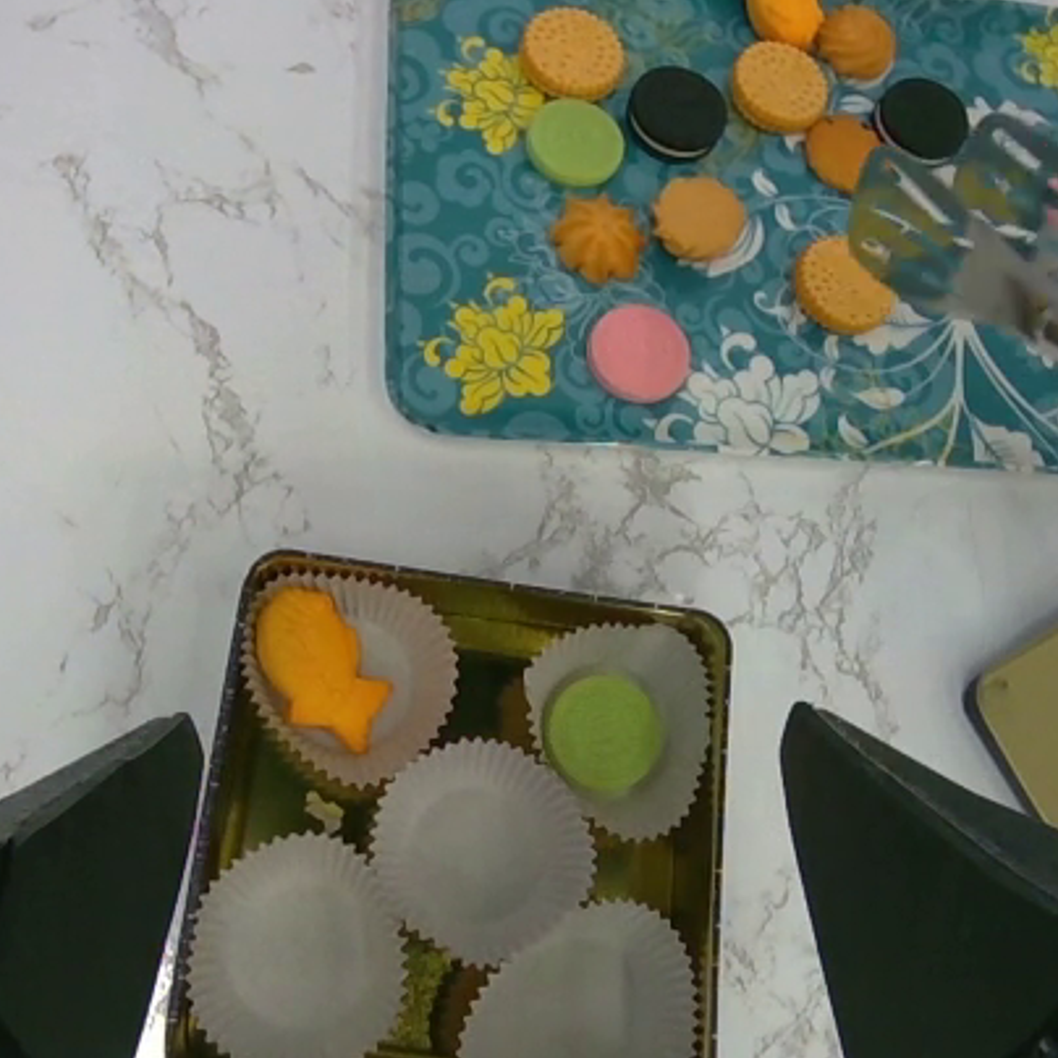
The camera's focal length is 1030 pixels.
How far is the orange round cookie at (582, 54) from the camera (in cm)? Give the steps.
Real size: about 4.8 cm
Edge pixels: (521, 46), (625, 60)
Apparent size = sqrt((625 - 521)^2 + (60 - 46)^2) = 105 px
Depth = focal length * real size / apparent size = 1030 * 4.8 / 105 = 47.1 cm
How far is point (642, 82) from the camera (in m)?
0.47
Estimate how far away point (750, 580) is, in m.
0.43
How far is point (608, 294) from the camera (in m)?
0.45
